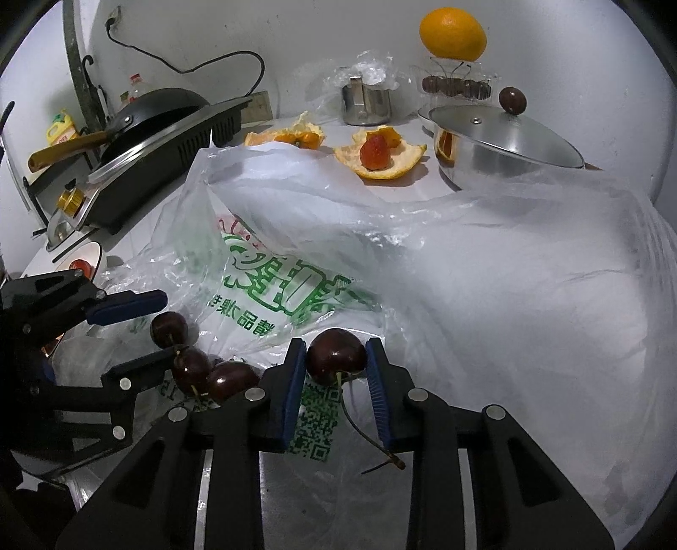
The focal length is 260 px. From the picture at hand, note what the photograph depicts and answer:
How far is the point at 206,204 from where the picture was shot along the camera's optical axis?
0.443ft

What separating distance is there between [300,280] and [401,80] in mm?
409

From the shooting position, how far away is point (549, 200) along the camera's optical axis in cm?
16.4

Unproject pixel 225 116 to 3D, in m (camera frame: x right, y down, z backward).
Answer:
(-0.194, -0.283, -0.370)

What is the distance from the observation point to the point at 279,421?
68mm

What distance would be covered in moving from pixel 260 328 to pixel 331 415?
0.069m

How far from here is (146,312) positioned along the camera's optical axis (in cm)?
13.8

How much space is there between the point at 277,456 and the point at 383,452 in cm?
5.0

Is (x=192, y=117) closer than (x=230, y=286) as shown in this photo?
No

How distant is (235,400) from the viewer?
7.2 cm

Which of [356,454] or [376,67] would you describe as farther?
[376,67]

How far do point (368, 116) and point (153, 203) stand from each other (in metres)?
0.371

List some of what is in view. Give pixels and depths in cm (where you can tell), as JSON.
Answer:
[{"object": "whole orange", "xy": [452, 33]}, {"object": "strawberry", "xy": [375, 152], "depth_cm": 24.0}, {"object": "steel cup", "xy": [365, 101], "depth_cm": 34.8}, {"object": "black pan", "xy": [160, 123], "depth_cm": 35.7}, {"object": "separate cherry", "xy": [336, 362], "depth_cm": 10.9}]

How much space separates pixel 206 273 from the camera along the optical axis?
0.177m

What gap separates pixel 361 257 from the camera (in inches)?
4.87

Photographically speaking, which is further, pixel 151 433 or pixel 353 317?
pixel 353 317

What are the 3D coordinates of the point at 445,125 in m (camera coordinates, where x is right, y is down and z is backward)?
(0.099, -0.136, -0.190)

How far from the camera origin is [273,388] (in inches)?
3.22
